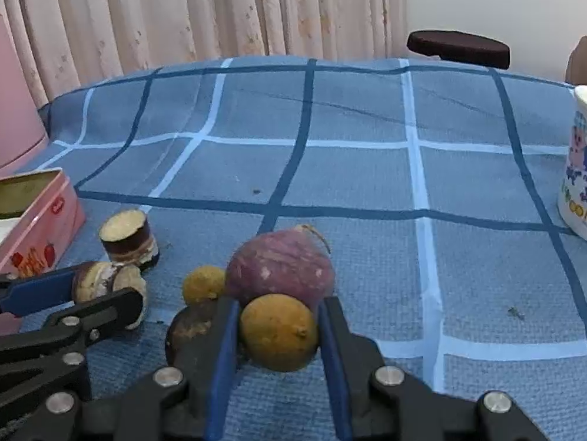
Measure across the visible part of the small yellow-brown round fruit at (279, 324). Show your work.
True span: about 2.6 cm
Edges: (279, 293), (279, 372)
Span in the image = 372 - 293 = 79 px
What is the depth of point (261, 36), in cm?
135.8
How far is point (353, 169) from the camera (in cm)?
28.5
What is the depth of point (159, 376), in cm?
7.7
